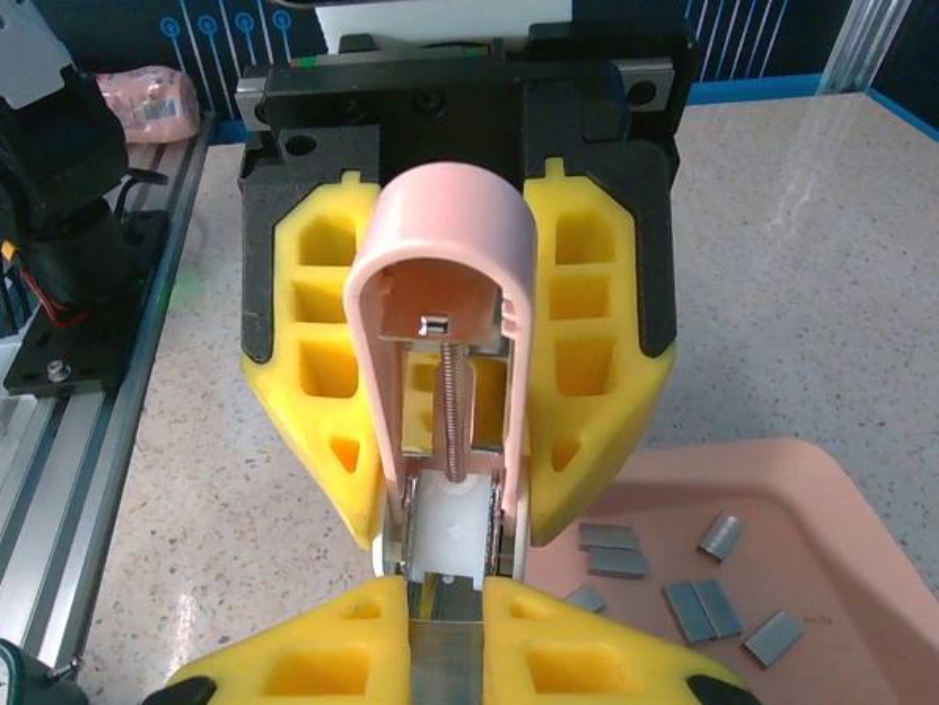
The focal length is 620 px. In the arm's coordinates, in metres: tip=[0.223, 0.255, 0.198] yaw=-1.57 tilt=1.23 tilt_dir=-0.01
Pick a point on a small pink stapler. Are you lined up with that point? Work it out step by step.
Small pink stapler: pixel (452, 236)
Where the gripper would land if lowered straight down: (447, 622)
Error right in the picture ~ 0.001 m
Error up in the picture ~ 0.017 m
Picture right, in the arm's axes = (cos(yaw), sin(yaw)) = (cos(-1.57), sin(-1.57)) = (0.001, -1.000)
Picture up, in the arm's axes = (-sin(yaw), cos(yaw)) = (1.000, 0.001)
Move = error right * picture right + error up * picture up = 0.001 * (0.001, -1.000) + 0.017 * (1.000, 0.001) = (0.017, -0.001) m
Goal = tip + move = (0.223, 0.255) + (0.017, -0.001) = (0.240, 0.254) m
Length of the move = sqrt(0.017**2 + (-0.001)**2) = 0.017 m
Lined up (within 0.02 m)? 0.017 < 0.02, so yes
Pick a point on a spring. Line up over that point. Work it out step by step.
Spring: pixel (455, 411)
Where the gripper would land if lowered straight down: (447, 622)
Error right in the picture ~ 0.002 m
Error up in the picture ~ 0.023 m
Picture right, in the arm's axes = (cos(yaw), sin(yaw)) = (cos(-1.57), sin(-1.57)) = (0.001, -1.000)
Picture up, in the arm's axes = (-sin(yaw), cos(yaw)) = (1.000, 0.001)
Move = error right * picture right + error up * picture up = 0.002 * (0.001, -1.000) + 0.023 * (1.000, 0.001) = (0.023, -0.002) m
Goal = tip + move = (0.223, 0.255) + (0.023, -0.002) = (0.246, 0.253) m
Length of the move = sqrt(0.023**2 + (-0.002)**2) = 0.023 m
Lined up before moving (within 0.02 m)? 0.023 >= 0.02, so no
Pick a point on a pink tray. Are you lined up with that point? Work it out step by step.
Pink tray: pixel (845, 520)
Where the gripper would land if lowered straight down: (447, 622)
Error right in the picture ~ 0.186 m
Error up in the picture ~ 0.110 m
Picture right, in the arm's axes = (cos(yaw), sin(yaw)) = (cos(-1.57), sin(-1.57)) = (0.001, -1.000)
Picture up, in the arm's axes = (-sin(yaw), cos(yaw)) = (1.000, 0.001)
Move = error right * picture right + error up * picture up = 0.186 * (0.001, -1.000) + 0.110 * (1.000, 0.001) = (0.110, -0.186) m
Goal = tip + move = (0.223, 0.255) + (0.110, -0.186) = (0.333, 0.069) m
Length of the move = sqrt(0.110**2 + (-0.186)**2) = 0.216 m
Lined up (within 0.02 m)? 0.216 >= 0.02, so no
